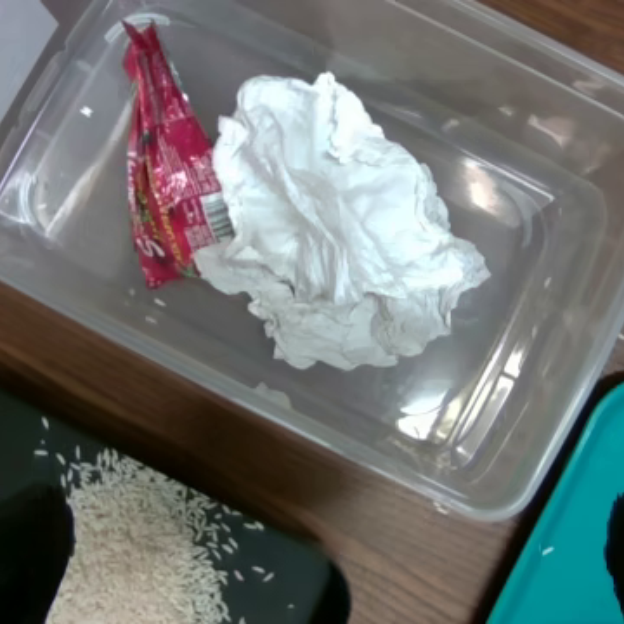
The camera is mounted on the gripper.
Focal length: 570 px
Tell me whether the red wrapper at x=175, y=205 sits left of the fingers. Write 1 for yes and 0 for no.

1

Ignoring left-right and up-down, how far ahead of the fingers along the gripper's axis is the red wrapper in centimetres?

22.4

